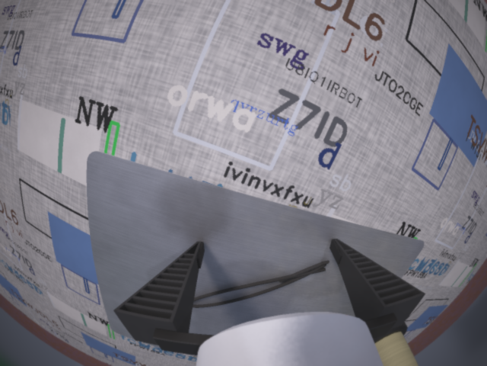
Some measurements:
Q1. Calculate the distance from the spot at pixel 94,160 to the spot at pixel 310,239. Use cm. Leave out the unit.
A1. 16.8

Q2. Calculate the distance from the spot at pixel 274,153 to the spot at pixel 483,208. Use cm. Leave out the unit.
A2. 30.9

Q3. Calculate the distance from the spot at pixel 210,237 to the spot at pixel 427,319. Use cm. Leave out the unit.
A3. 46.1

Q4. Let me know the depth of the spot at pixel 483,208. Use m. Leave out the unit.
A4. 0.155

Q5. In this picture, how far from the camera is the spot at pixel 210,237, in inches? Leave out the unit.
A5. 5.9

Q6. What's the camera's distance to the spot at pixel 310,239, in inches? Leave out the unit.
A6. 6.0

